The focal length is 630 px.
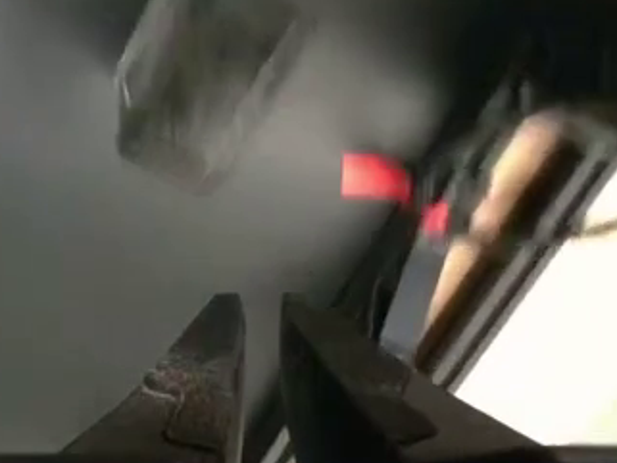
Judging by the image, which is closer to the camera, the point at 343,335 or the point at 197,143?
the point at 343,335

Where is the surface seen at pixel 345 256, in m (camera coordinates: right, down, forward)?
(0.015, 0.011, 0.282)

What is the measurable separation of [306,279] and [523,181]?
0.103m

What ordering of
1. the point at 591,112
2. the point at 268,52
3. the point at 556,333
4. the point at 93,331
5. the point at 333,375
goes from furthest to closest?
the point at 556,333 → the point at 93,331 → the point at 591,112 → the point at 268,52 → the point at 333,375

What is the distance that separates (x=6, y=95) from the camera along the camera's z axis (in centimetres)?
21.5

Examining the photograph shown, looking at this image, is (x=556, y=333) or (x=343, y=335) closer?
(x=343, y=335)

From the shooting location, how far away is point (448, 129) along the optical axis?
26.4cm

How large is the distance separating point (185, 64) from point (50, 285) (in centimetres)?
14.4

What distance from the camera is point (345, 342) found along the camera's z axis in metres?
0.085

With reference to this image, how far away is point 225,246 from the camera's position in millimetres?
265

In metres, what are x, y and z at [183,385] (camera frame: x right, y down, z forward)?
(-0.014, 0.017, 0.070)

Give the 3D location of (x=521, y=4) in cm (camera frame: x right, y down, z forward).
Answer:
(8.0, -8.6, 24.8)

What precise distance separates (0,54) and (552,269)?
0.816ft

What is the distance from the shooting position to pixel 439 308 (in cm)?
29.8

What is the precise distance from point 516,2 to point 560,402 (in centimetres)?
20.2

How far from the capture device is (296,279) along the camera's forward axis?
0.924 ft

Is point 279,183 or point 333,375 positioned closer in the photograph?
point 333,375

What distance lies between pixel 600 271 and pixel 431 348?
8.2 cm

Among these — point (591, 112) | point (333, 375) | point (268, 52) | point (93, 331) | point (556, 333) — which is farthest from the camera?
point (556, 333)

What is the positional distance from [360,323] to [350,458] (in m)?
0.216

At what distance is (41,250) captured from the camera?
0.246 metres

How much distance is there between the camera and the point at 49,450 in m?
0.296

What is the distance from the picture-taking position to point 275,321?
290mm
